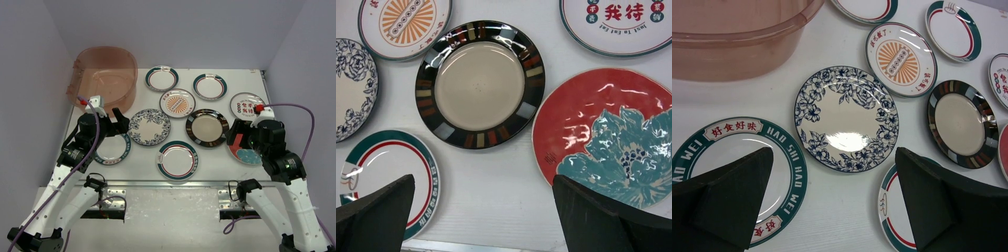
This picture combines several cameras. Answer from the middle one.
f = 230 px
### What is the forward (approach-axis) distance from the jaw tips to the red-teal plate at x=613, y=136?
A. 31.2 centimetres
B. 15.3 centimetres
B

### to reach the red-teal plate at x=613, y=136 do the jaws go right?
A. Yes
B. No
A

